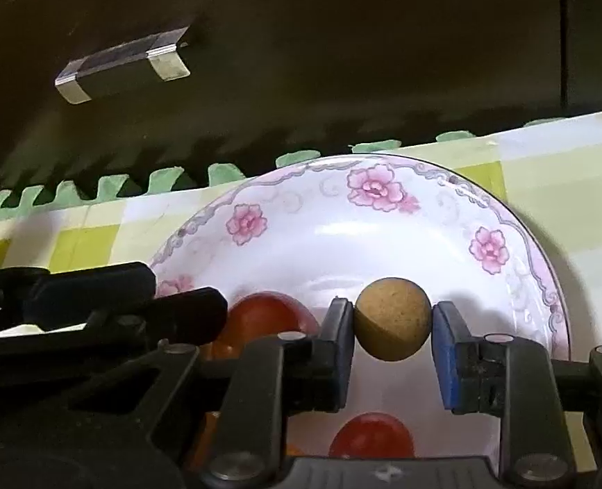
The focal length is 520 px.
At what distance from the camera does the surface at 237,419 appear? Around 7.3 centimetres.
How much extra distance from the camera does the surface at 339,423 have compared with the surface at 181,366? Around 9.9 centimetres.
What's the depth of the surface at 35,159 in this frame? Around 35.6 centimetres.
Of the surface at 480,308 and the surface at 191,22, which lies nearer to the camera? The surface at 480,308.
